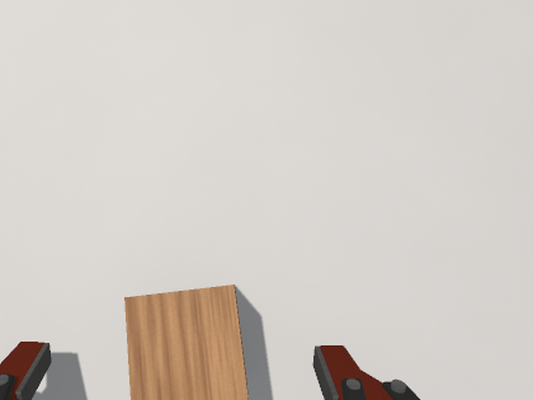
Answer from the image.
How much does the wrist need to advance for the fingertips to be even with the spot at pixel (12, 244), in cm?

3.8 cm.

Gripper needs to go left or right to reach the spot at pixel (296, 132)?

Right.

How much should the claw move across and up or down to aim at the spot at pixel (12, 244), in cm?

Left by 8.1 cm and up by 2.9 cm.

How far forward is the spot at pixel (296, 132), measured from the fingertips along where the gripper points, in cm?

5.6 cm.

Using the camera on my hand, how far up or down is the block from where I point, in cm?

Up by 1.7 cm.

